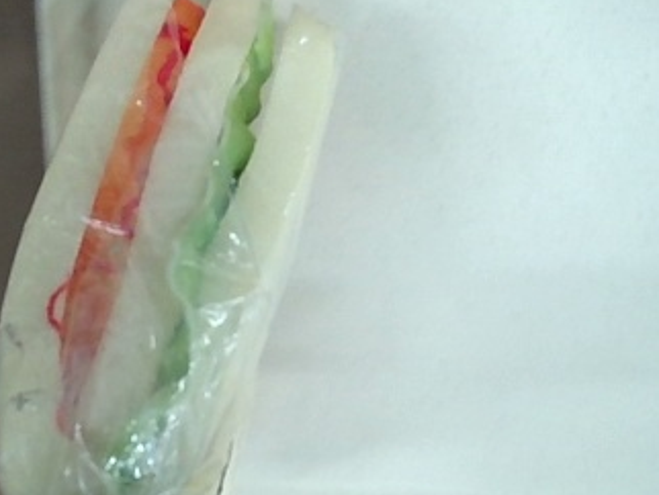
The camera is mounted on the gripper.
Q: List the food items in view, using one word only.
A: Sandwich
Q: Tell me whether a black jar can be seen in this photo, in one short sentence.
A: No, there is no black jar in view.
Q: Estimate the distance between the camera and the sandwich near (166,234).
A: approximately 13.5 centimeters
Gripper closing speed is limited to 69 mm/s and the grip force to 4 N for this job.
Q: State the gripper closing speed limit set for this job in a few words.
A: 69 mm/s
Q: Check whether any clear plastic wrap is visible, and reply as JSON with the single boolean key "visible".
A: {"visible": true}
